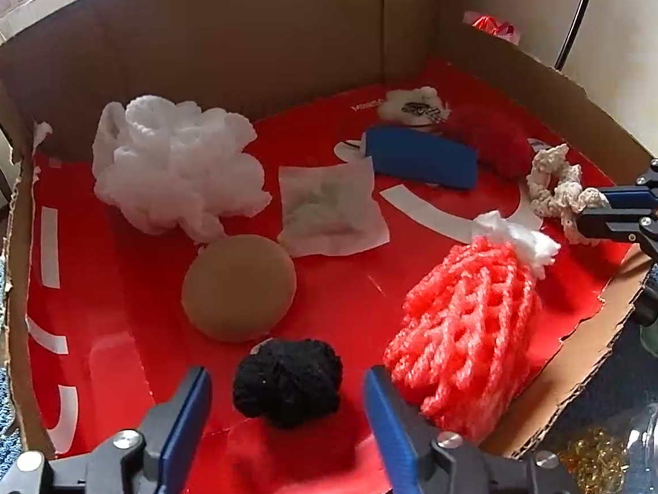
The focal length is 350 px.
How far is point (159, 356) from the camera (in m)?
0.14
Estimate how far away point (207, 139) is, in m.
0.14
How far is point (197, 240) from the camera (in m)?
0.18
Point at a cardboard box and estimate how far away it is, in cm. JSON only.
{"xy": [229, 20], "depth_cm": 17.9}
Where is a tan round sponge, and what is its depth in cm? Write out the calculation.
Position in the image: (238, 288)
Edge pixels: (215, 340), (262, 236)
Size in pixels = √((262 - 215)² + (340 - 236)²) = 114 px
Physical size ≈ 5.6 cm
Depth = focal length × physical size / size in pixels = 350 × 5.6 / 114 = 17.2 cm
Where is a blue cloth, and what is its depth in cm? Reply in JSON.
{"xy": [423, 157], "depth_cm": 20.3}
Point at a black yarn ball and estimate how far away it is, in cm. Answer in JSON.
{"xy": [286, 388], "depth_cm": 11.4}
